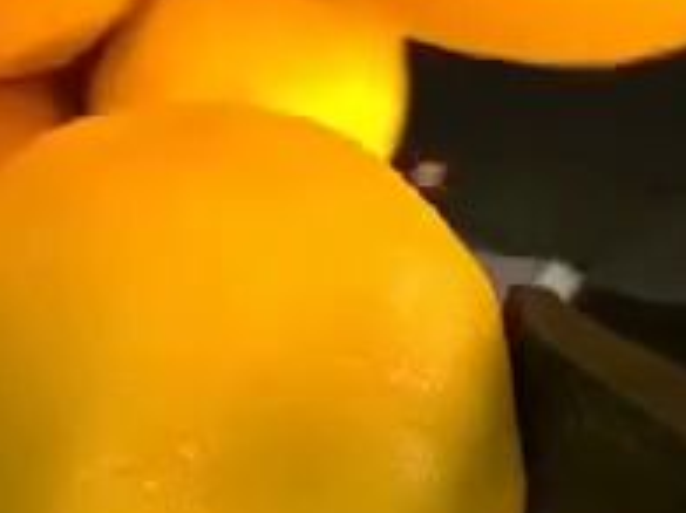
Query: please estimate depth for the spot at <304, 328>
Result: Approx. 8.9 cm.
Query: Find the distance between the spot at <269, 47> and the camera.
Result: Approx. 18.5 cm.
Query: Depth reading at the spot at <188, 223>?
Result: Approx. 9.0 cm.
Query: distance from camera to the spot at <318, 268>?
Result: Approx. 9.1 cm.
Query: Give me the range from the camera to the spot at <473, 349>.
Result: Approx. 9.7 cm.
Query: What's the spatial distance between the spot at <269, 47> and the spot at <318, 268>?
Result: Approx. 10.1 cm.
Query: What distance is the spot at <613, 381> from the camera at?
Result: Approx. 8.9 cm.
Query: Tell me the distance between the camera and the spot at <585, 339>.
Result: Approx. 9.6 cm.
